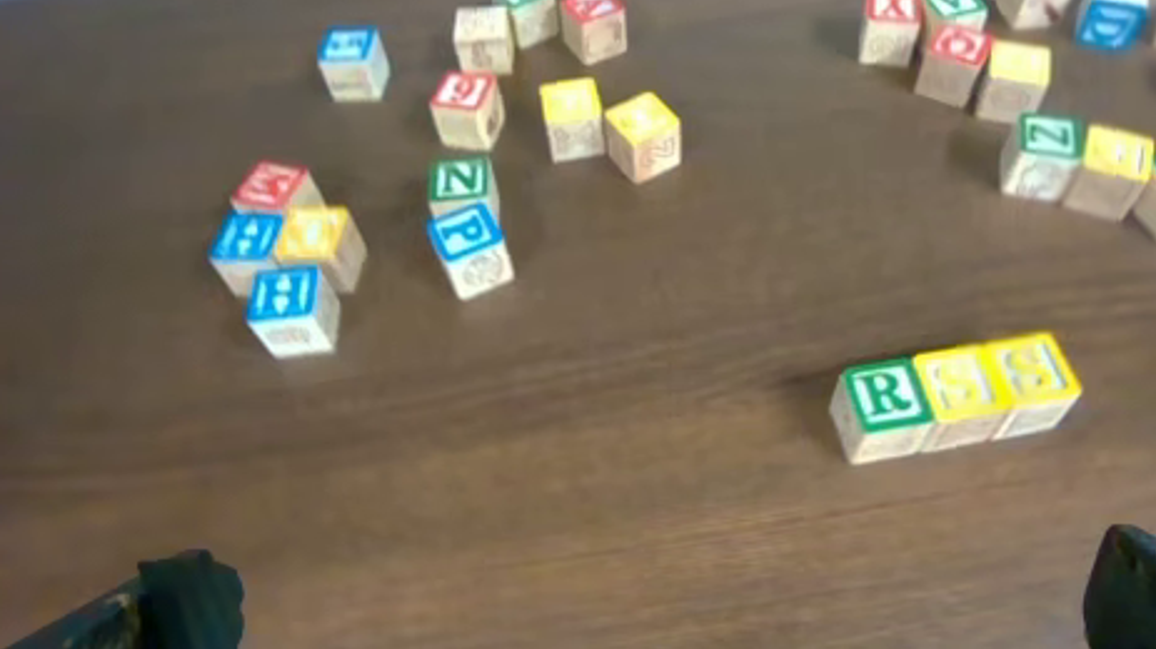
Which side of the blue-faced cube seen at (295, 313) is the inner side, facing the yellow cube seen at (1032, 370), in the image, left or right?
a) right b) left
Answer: a) right
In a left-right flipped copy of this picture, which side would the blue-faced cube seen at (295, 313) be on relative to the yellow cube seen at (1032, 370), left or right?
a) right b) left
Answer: a) right
